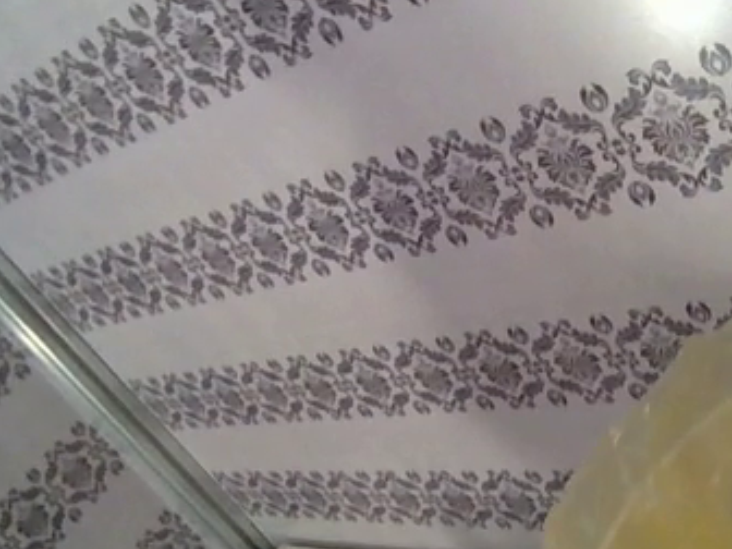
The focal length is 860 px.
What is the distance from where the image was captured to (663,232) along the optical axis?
0.425 meters

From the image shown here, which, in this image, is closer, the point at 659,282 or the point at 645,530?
the point at 645,530

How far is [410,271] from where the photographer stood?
0.542 meters

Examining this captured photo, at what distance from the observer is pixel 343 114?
485 millimetres

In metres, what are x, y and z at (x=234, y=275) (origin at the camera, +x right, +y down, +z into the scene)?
(-0.096, 0.001, 0.642)

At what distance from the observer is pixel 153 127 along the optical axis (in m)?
0.577

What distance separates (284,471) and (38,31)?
438mm

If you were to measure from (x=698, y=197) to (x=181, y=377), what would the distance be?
1.713 feet

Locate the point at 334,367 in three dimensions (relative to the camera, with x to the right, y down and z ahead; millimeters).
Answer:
(-23, 71, 657)

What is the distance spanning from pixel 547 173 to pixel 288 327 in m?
0.277

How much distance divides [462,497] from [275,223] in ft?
0.911

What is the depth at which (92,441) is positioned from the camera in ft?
2.810

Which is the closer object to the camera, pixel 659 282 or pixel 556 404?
pixel 659 282

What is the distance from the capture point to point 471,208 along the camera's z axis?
0.482 meters

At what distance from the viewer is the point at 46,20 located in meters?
0.560

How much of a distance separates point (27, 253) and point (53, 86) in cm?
22.5

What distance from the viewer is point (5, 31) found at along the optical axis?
1.935ft

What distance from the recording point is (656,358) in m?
0.482

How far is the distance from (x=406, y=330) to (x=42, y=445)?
1.391 ft

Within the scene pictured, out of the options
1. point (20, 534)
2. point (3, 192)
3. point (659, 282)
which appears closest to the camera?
point (659, 282)

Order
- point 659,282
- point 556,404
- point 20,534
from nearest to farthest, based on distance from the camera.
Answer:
point 659,282
point 556,404
point 20,534

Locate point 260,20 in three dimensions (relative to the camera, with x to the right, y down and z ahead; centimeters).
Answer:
(-5.6, -13.7, 47.3)

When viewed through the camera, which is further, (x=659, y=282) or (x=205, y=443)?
(x=205, y=443)
